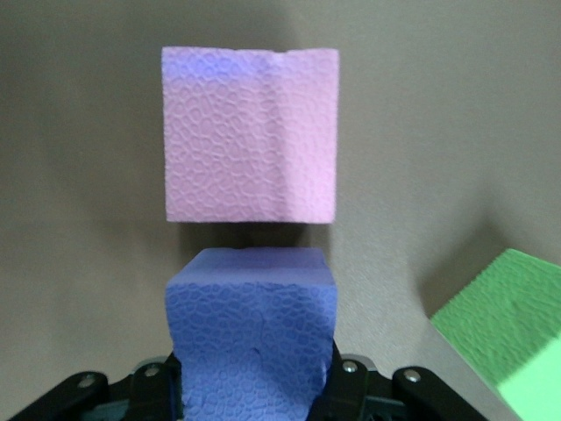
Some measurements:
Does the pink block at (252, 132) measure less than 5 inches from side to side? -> yep
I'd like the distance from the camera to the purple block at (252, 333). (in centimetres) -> about 11.2 centimetres
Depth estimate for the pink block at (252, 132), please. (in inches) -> about 4.6 inches
